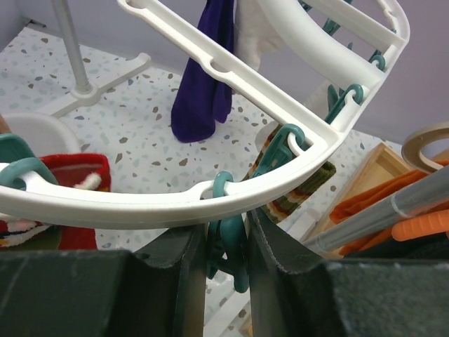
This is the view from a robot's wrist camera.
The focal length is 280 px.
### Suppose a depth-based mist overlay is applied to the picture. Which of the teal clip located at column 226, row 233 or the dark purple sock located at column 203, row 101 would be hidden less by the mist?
the teal clip

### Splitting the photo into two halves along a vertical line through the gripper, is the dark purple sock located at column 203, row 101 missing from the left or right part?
right

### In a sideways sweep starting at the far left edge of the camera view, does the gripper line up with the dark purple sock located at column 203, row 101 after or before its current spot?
before

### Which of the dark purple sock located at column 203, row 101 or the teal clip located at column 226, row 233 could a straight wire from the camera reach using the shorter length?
the teal clip

